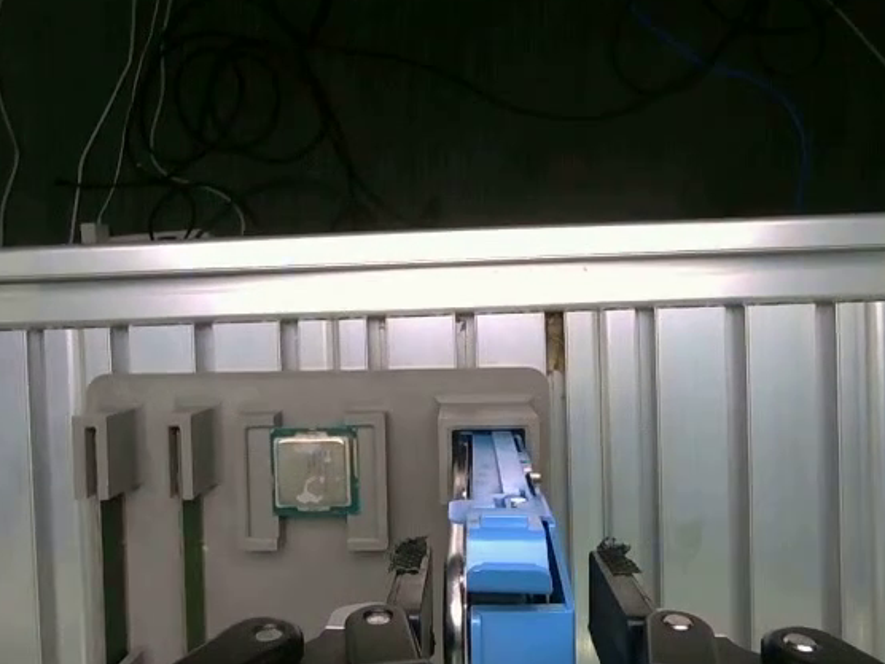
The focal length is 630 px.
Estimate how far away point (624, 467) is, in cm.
28.0
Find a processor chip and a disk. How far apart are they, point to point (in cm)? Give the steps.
Processor chip: at (315, 472), depth ≈ 26.4 cm
Disk: at (506, 564), depth ≈ 12.3 cm
Gap in the image plane ≈ 6.9 cm
Depth gap = 26.4 − 12.3 = 14.1 cm
Distance = √(gap in the image plane² + depth gap²) = √(6.9² + 14.1²) = 15.7 cm
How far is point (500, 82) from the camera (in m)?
1.100
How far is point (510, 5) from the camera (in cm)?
109.5
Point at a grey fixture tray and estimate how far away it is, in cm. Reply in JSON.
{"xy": [322, 405], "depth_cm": 27.3}
